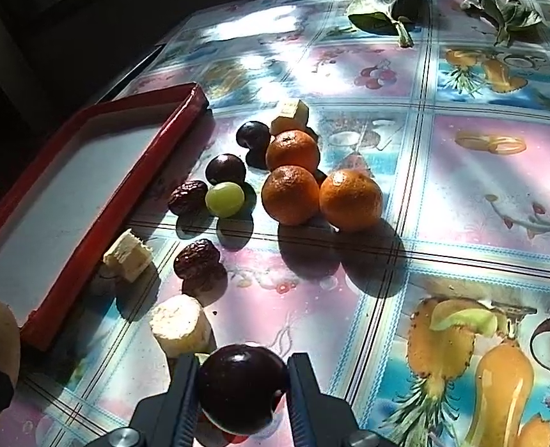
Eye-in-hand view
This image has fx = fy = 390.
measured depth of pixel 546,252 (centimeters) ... 18
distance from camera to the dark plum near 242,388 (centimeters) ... 10
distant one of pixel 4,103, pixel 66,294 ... pixel 4,103
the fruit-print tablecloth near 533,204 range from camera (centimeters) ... 20
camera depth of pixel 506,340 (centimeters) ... 16
